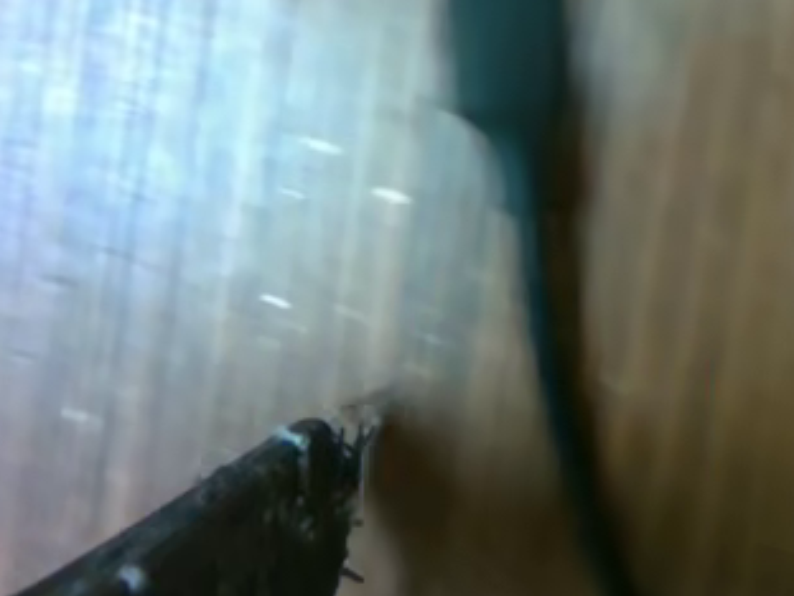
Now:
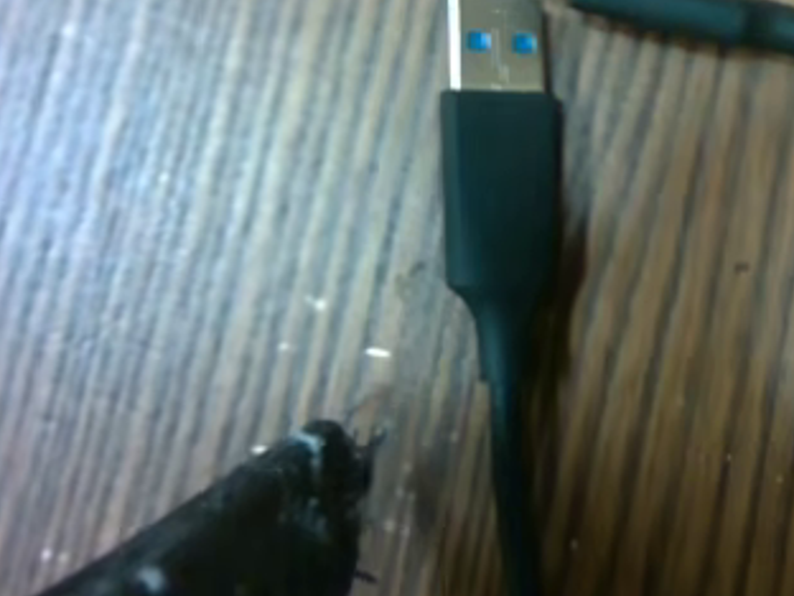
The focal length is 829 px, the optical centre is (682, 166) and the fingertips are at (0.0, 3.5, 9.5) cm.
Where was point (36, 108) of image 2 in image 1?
out of view
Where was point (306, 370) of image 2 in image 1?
[315, 216]
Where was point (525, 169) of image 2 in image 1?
out of view
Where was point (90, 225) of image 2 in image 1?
[65, 75]
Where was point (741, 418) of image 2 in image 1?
[788, 251]
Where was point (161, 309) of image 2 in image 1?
[151, 159]
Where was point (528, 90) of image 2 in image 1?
out of view
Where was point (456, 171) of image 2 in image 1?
out of view
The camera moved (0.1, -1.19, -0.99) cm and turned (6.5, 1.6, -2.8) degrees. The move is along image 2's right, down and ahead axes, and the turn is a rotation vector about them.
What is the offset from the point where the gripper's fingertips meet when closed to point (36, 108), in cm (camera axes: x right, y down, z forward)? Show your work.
Same point in image 1: out of view, so can't triangulate
Estimated depth ~ 11.3 cm
Right of the camera = (x - centre x) * depth / focal length = (36 - 682) * 11.3 / 829 = -8.8 cm
Down from the camera = (y - centre y) * depth / focal length = (108 - 166) * 11.3 / 829 = -0.8 cm
From the fingertips = (right, down, depth) - fingertips = (-8.8, -0.8, 11.3) - (0.0, 3.5, 9.5) = (-8.8, -4.3, 1.8) cm
If I closed now, would that point be between the fingertips? no
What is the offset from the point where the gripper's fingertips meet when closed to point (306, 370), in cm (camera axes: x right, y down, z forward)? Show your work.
Same point in image 1: (315, 216)
Lens distortion: small
Without the rotation = (315, 216) rotated by (-6.5, -1.6, 2.8) degrees = (278, 294)
Parallax in y = 294 - 370 = -76 px
Pixels from centre = 294 - 166 = 128 px
Depth = (focal length * move down - pixels from centre * move ahead) / parallax = (829 * (-1.19) - 128 * (-0.99)) / (-76) = (-986.51 - (-126.72)) / (-76) = -859.79 / (-76) = 11.3 cm
Right of the camera = (x - centre x) * depth / focal length = (306 - 682) * 11.3 / 829 = -5.1 cm
Down from the camera = (y - centre y) * depth / focal length = (370 - 166) * 11.3 / 829 = 2.8 cm
From the fingertips = (right, down, depth) - fingertips = (-5.1, 2.8, 11.3) - (0.0, 3.5, 9.5) = (-5.1, -0.7, 1.8) cm
If I closed now, would that point be between the fingertips? no
